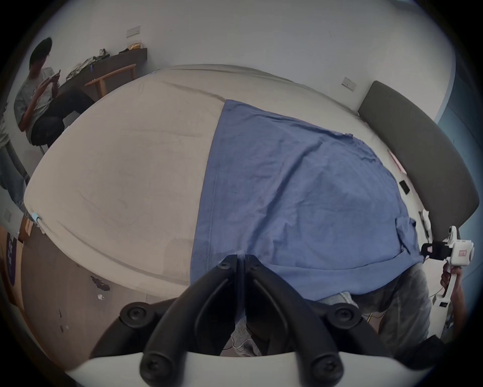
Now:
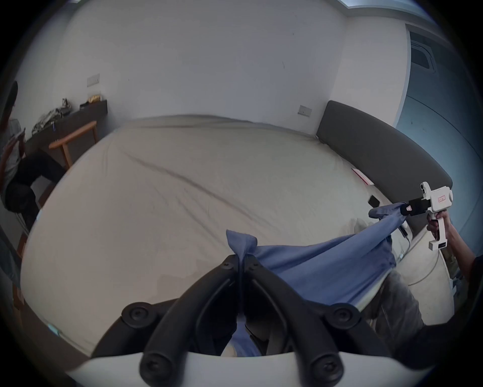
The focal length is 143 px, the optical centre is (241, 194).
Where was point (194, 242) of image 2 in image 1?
[211, 133]
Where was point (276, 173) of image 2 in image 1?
[311, 117]
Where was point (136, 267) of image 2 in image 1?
[144, 146]
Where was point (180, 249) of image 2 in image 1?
[195, 136]
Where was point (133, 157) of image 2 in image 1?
[170, 84]
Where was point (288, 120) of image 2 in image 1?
[331, 89]
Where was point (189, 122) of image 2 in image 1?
[229, 70]
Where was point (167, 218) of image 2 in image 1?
[191, 116]
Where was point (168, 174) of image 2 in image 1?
[202, 94]
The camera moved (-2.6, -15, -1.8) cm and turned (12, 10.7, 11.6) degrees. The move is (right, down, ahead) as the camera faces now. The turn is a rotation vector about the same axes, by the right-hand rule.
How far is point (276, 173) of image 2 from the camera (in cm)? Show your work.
Same point in image 1: (311, 117)
Lens distortion: too large to triangulate
Depth by eye ~ 58.5 cm
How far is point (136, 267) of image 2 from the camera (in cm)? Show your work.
Same point in image 1: (144, 146)
Lens distortion: too large to triangulate
Depth by eye ~ 21.0 cm
